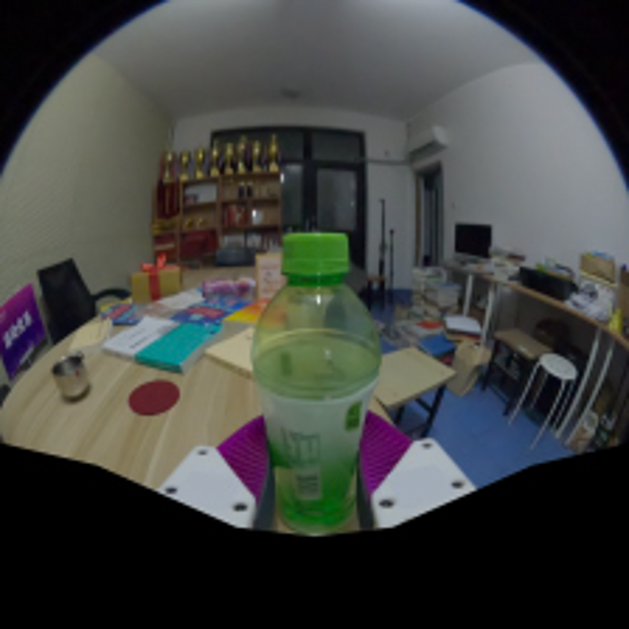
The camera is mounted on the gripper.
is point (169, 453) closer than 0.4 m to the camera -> Yes
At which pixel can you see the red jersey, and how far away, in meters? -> I don't see any red jersey in this image.
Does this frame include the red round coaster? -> Yes
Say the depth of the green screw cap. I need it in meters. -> The camera is 0.087 m from the green screw cap.
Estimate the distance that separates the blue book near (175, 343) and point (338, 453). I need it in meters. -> Looks like 0.439 m.
